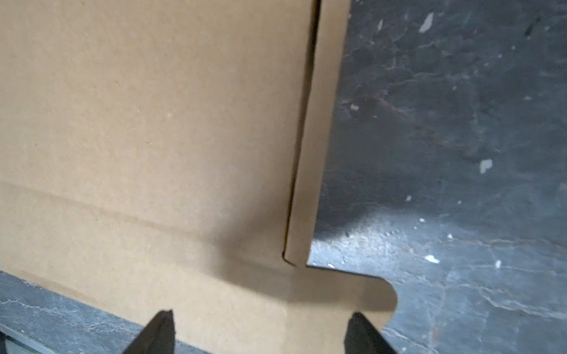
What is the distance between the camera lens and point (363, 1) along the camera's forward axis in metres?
0.117

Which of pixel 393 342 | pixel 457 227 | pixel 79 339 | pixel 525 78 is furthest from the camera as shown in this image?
pixel 79 339

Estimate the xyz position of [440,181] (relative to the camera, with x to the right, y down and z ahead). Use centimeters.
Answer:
(7.1, 0.2, 13.2)

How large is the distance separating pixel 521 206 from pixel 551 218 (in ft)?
0.038

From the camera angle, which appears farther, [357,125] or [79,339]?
[79,339]

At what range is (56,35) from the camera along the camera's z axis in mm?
101

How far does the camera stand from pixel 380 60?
0.402ft

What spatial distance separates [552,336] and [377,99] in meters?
0.132

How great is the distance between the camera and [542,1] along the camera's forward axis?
0.106 m

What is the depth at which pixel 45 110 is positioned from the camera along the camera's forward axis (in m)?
0.111

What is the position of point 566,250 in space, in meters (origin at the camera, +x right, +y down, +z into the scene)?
(0.121, 0.029, 0.129)

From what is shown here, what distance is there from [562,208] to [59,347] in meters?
0.373

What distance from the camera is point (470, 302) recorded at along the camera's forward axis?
14.6 cm

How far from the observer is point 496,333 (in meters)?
0.147

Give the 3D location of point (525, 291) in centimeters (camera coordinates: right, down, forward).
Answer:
(11.1, 4.9, 13.8)

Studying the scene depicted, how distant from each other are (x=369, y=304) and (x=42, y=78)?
0.169m

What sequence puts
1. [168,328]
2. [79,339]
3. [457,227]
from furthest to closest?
[79,339], [457,227], [168,328]

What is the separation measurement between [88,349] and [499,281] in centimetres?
30.5

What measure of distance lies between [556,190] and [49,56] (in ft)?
0.705

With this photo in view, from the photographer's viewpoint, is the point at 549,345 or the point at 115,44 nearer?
the point at 115,44

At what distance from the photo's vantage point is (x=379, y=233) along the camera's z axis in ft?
0.476

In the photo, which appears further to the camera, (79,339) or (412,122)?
(79,339)

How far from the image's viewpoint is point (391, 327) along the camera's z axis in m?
0.159
